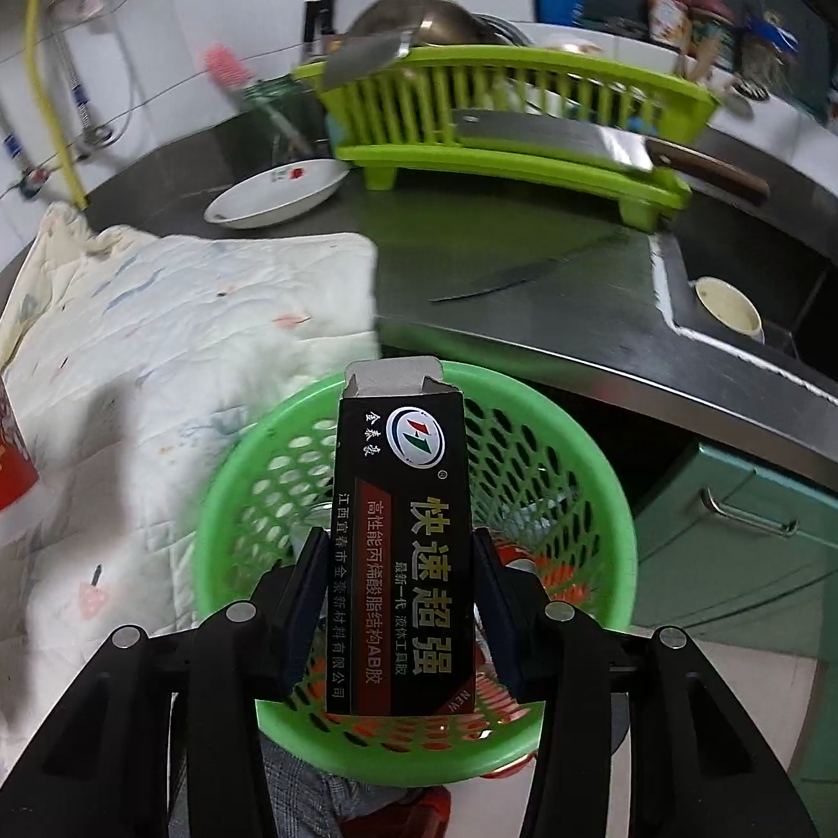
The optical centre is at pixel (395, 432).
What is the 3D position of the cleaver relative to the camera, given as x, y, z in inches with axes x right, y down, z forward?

5.6, -10.7, 10.3

